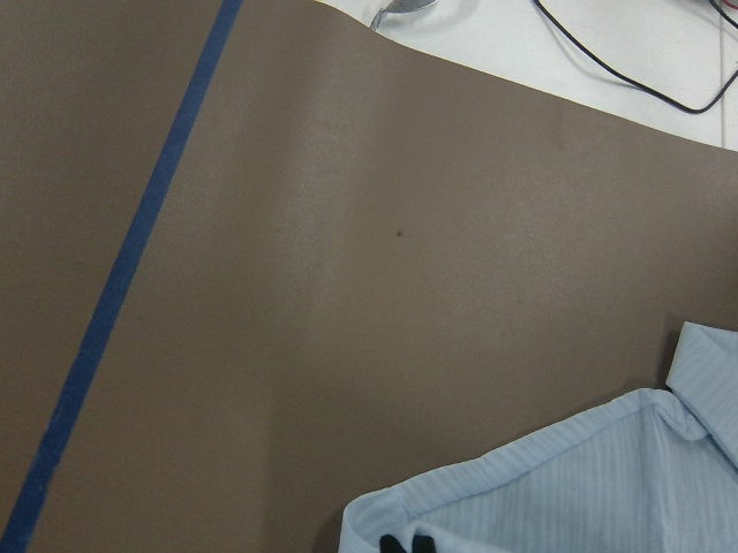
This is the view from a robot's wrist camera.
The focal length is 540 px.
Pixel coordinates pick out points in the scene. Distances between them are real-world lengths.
* **dist pixel [369, 301] to pixel [188, 139]:** 12.1 cm.
* **pixel [104, 168] distance from pixel [507, 292]:** 20.8 cm.
* **depth reading for pixel [507, 292]:** 27.8 cm.
* **farthest of pixel [712, 245] and pixel [369, 301]:** Pixel [712, 245].
* **Euclidean distance pixel [272, 206] to pixel [691, 398]:** 23.0 cm.
* **depth to pixel [188, 139]:** 26.8 cm.
* **pixel [104, 168] depth:** 25.5 cm.
